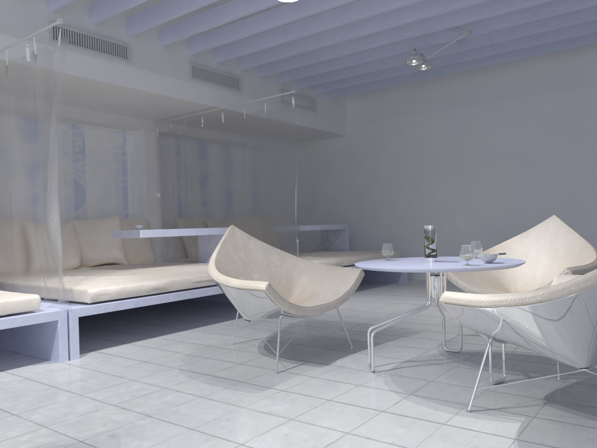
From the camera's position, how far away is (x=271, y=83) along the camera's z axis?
20.3ft

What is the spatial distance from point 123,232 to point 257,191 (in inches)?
51.4

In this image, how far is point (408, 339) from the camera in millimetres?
3349

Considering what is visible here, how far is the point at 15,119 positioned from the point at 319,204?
4.92 meters

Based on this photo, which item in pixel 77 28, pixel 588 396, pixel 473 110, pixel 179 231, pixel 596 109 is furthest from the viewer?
pixel 473 110

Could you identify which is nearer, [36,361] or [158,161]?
[36,361]

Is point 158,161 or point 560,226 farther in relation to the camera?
point 158,161

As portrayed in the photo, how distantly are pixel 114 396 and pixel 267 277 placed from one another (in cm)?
120

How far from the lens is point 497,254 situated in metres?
2.46

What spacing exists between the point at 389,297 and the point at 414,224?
190 centimetres

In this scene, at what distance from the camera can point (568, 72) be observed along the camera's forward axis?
227 inches

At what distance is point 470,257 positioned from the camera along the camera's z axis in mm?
2366

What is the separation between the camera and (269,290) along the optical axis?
8.46 feet

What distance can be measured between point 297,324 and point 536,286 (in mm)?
1686

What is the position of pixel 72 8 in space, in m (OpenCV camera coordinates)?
(-1.81, -1.72, 4.23)

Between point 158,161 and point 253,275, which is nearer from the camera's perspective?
point 253,275

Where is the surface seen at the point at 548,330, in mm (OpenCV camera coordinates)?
(832, 352, 1755)

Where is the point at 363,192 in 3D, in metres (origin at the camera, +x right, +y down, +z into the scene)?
(0.90, -0.44, 7.35)

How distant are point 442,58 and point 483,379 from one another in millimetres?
4276

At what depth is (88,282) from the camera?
3.55m

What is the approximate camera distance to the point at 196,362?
292 cm

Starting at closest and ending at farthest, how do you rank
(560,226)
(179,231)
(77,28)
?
1. (560,226)
2. (77,28)
3. (179,231)

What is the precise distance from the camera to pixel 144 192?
597 centimetres
